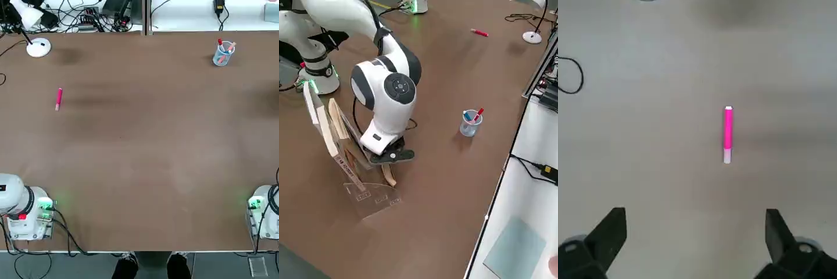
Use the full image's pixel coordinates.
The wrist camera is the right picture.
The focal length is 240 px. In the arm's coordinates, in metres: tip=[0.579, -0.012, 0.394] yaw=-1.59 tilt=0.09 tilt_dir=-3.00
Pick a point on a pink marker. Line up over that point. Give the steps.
Pink marker: pixel (728, 134)
Going straight down, the gripper lands at: (706, 120)
Gap right in the image ≈ 0.049 m
Gap up in the image ≈ -0.030 m
Image right, in the arm's axes = (cos(yaw), sin(yaw)) = (cos(-1.59), sin(-1.59)) = (-0.019, -1.000)
Image up, in the arm's axes = (-sin(yaw), cos(yaw)) = (1.000, -0.019)
Move = gap right × image right + gap up × image up = 0.049 × (-0.019, -1.000) + (-0.030) × (1.000, -0.019) = (-0.031, -0.048) m
New position = tip + move = (0.579, -0.012) + (-0.031, -0.048) = (0.548, -0.060) m
Distance to move = √((-0.031)² + (-0.048)²) = 0.057 m
Lined up already (within 0.02 m)? 0.057 ≥ 0.02, so no
